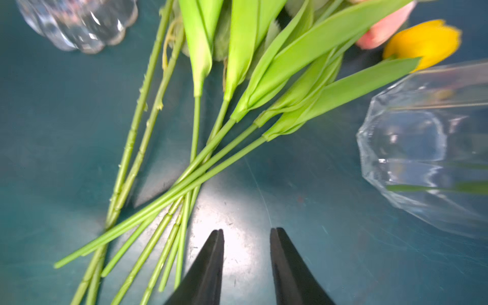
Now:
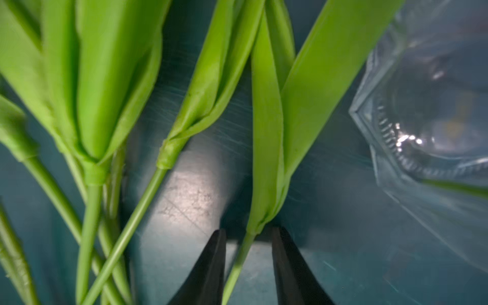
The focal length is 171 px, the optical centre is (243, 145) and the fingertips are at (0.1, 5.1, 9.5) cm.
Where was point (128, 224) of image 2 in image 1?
[218, 156]
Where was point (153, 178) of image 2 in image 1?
[247, 129]
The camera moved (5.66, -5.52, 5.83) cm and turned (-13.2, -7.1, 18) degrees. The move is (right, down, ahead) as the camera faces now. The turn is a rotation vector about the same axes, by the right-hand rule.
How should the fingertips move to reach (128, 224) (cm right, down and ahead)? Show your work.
Same point in image 1: (218, 156)
Lens distortion: small
With the camera's turn undone = (218, 156) rotated by (13.2, 7.1, -18) degrees = (237, 121)
Disparity in x = 237 - 128 = 109 px
Pixels from centre = 237 - 243 = -6 px
Depth = (focal length · move right - pixels from centre · move ahead) / disparity = (171 · 5.66 - (-6) · 5.83) / 109 = (967.86 - (-34.98)) / 109 = 1002.84 / 109 = 9.2 cm
Right of the camera ≈ -6.2 cm
Down from the camera ≈ 4.0 cm
Offset = (right, down, depth) - fingertips = (-6.2, 4.0, 9.2) - (0.1, 5.1, 9.5) = (-6.3, -1.1, -0.3) cm
If I closed now, would that point be between the fingertips? no
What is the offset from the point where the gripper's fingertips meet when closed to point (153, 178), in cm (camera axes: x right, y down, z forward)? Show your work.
Same point in image 1: (247, 129)
Lens distortion: small
With the camera's turn undone = (247, 129) rotated by (13.2, 7.1, -18) degrees = (257, 84)
Disparity in x = 257 - 153 = 104 px
Pixels from centre = 257 - 243 = 14 px
Depth = (focal length · move right - pixels from centre · move ahead) / disparity = (171 · 5.66 - 14 · 5.83) / 104 = (967.86 - 81.62) / 104 = 886.24 / 104 = 8.5 cm
Right of the camera = (x - centre x) · depth / focal length = (153 - 243) · 8.5 / 171 = -4.5 cm
Down from the camera = (y - centre y) · depth / focal length = (178 - 145) · 8.5 / 171 = 1.6 cm
Offset = (right, down, depth) - fingertips = (-4.5, 1.6, 8.5) - (0.1, 5.1, 9.5) = (-4.6, -3.5, -1.0) cm
If I closed now, would that point be between the fingertips? no
